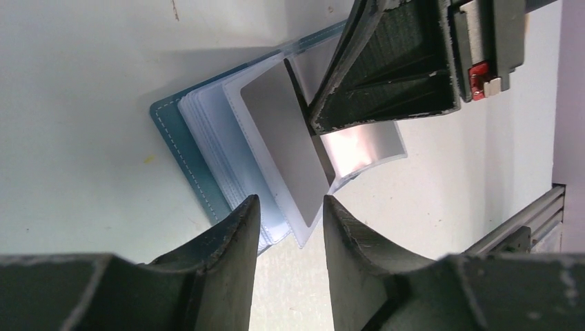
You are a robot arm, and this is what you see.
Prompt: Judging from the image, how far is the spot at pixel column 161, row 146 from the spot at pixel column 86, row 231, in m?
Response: 0.049

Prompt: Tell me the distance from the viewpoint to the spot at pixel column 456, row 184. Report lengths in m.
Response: 0.325

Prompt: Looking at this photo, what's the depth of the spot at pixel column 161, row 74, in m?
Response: 0.143

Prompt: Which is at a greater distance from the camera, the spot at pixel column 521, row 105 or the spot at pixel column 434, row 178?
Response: spot at pixel column 521, row 105

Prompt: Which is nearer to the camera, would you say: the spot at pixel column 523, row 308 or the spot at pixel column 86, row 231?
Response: spot at pixel column 523, row 308

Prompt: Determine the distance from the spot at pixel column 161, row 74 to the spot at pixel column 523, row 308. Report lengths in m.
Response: 0.155

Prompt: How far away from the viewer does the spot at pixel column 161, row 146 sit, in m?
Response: 0.146

